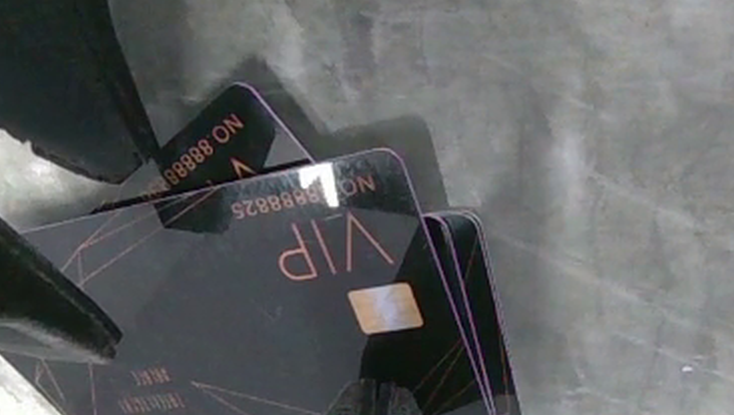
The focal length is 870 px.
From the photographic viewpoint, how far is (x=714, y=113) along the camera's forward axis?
4.57 inches

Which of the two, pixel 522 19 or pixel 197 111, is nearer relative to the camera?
pixel 522 19

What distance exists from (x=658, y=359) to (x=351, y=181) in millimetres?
56

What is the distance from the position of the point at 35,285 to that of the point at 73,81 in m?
0.030

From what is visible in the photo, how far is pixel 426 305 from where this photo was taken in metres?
0.139

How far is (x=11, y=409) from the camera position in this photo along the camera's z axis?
191 millimetres

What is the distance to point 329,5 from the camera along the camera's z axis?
0.129 meters

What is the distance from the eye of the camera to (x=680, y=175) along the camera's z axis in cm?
12.1

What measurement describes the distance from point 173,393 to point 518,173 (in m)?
0.080

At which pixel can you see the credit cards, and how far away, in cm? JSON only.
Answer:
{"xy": [261, 319], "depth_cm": 15.0}

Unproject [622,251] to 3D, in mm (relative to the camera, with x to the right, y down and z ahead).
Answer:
(38, 7, 128)

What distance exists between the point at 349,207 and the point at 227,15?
3.4 cm

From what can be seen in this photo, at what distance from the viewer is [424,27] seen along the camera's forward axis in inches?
4.95

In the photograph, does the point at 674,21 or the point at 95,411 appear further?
the point at 95,411

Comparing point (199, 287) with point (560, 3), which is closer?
point (560, 3)

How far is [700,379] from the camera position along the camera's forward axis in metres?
0.132

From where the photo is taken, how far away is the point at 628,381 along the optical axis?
0.136 meters

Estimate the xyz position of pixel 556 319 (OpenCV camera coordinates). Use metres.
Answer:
(0.030, 0.018, 0.136)
